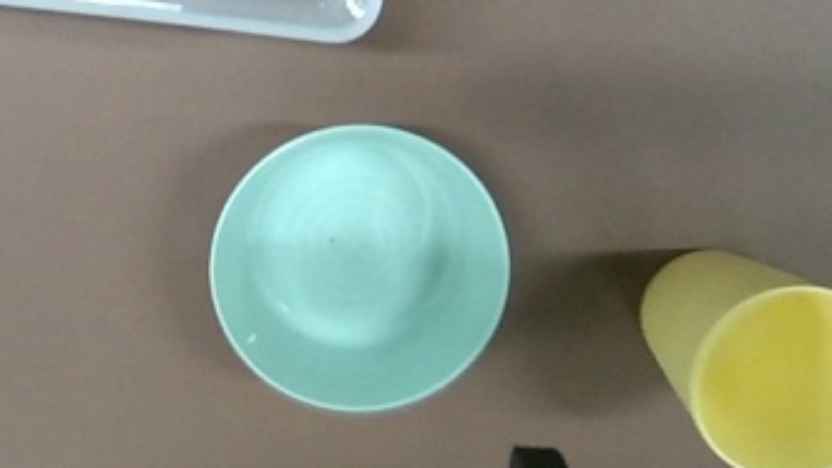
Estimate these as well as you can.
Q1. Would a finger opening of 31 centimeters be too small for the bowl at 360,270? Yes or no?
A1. no

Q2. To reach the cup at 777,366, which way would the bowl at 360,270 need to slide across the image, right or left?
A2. right

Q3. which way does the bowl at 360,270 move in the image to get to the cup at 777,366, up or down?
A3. down

